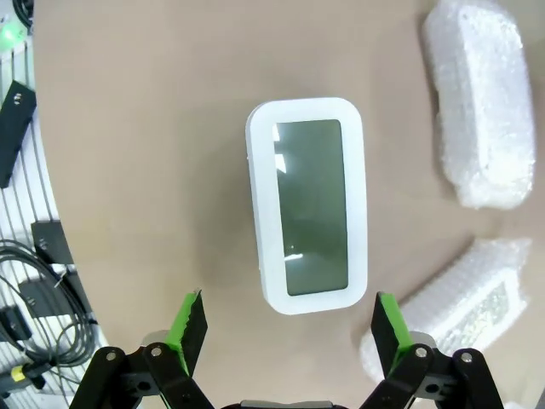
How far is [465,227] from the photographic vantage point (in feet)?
0.800

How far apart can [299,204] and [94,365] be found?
0.137 meters

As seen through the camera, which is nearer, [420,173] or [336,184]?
[336,184]

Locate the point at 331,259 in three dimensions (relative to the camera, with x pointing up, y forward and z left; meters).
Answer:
(-0.030, 0.190, -0.037)

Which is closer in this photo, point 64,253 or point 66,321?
point 64,253

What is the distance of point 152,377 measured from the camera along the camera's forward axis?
0.279ft

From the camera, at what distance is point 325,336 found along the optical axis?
0.253 metres

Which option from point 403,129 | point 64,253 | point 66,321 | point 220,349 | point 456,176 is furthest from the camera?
point 66,321

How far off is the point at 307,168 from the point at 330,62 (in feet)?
0.308

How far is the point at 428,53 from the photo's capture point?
20.3 cm

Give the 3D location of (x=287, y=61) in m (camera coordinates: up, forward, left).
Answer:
(0.109, 0.207, -0.011)

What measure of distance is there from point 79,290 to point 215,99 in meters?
0.338

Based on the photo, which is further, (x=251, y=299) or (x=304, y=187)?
(x=251, y=299)

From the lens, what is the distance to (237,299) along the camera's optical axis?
0.240 metres

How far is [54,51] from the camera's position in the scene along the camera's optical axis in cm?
18.7

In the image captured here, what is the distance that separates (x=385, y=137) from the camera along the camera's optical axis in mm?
223

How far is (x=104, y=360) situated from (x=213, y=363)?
18.7 cm

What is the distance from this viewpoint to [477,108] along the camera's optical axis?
0.174 meters

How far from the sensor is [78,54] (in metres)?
0.191

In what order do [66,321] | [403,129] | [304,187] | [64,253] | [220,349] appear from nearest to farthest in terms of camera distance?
[304,187]
[403,129]
[220,349]
[64,253]
[66,321]

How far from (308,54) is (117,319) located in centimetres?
27.0

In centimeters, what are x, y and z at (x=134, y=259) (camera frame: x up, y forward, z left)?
(-3.9, 22.7, 11.0)

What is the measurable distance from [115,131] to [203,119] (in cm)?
7.0
